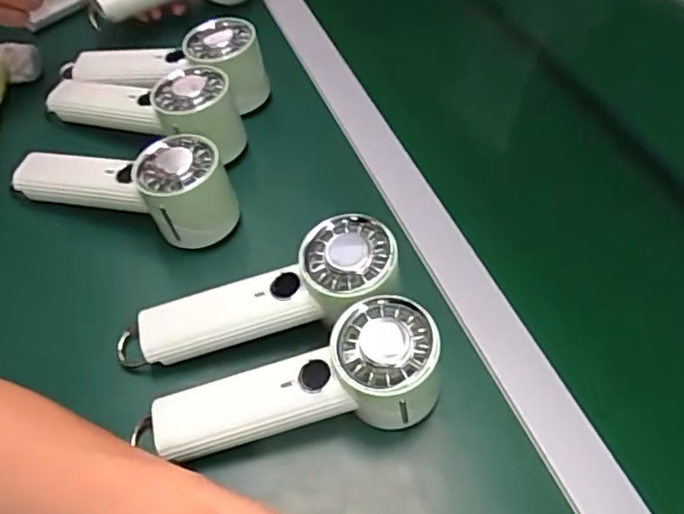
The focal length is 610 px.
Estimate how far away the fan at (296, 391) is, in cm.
37.5
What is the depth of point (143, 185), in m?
0.442
